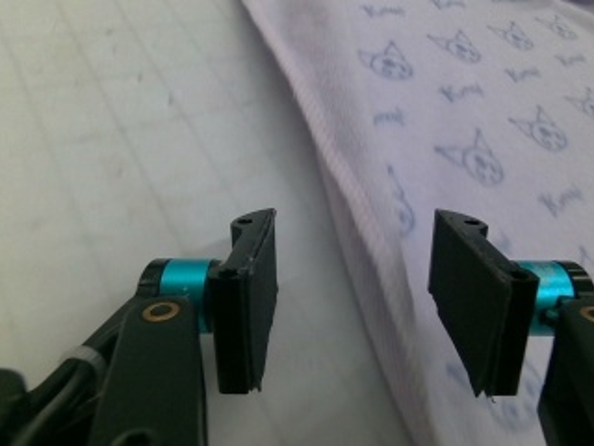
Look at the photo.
Input: Depth estimate for pixel (388, 49), please. Use mm. A rough figure will do. Reply in plain English.
Output: I'd say 188 mm.
Input: I need to know if pixel (544, 104) is closer than 90 mm to the camera. Answer yes or no.
Output: No
Input: Need depth of pixel (245, 64) from the camera. Use mm. A rough figure will do. Reply in plain English.
Output: 158 mm, roughly.
Input: How far into the scene is pixel (572, 272), counting from the camera in mm? A rough figure will do. Reply in plain English.
Output: Roughly 76 mm from the viewpoint.
Input: If I'm looking through this camera, how far away is pixel (75, 196) in mm? A rough figure will do. Reply in plain English.
Output: About 110 mm.
Input: Where along the depth axis is pixel (205, 119), counting from the camera in mm? A rough figure will do. Reply in plain English.
Output: 137 mm from the camera.
Input: Pixel (62, 333) — depth in mm? A rough figure will do. Reply in plain English.
Output: Approximately 92 mm.
Input: How far are pixel (572, 272) and pixel (205, 119) from each other in mm? A rough figure will do. Reply in plain English.
Output: About 113 mm.
